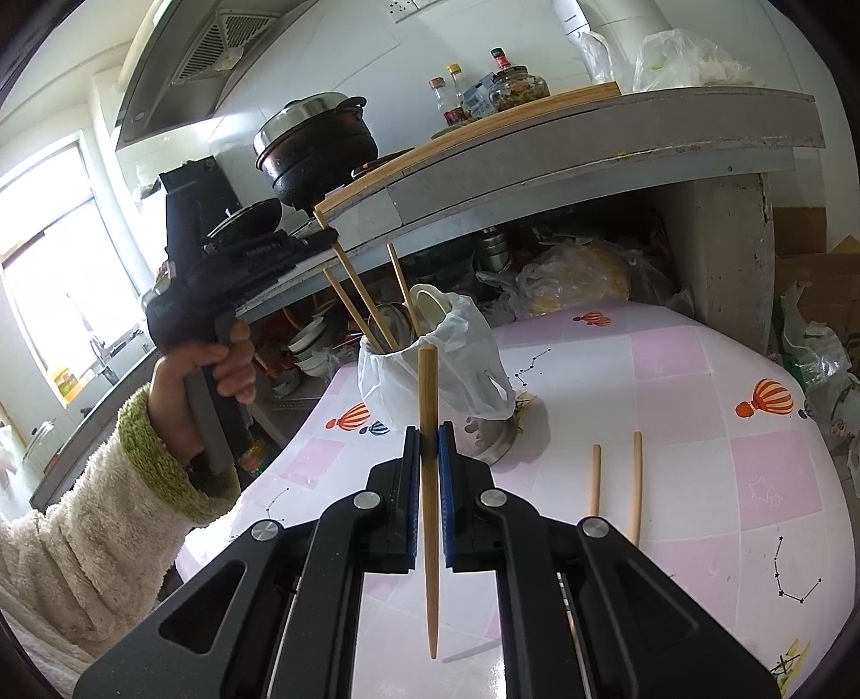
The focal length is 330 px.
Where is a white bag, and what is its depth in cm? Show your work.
Location: (473, 379)
Opposite edges: (363, 399), (497, 348)
Apparent size = sqrt((497 - 363)^2 + (399 - 348)^2) = 143 px
True size: about 13.6 cm
Distance = focal length * true size / apparent size = 330 * 13.6 / 143 = 31.4 cm
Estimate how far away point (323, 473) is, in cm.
44.9
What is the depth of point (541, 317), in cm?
52.4
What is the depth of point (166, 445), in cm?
18.9
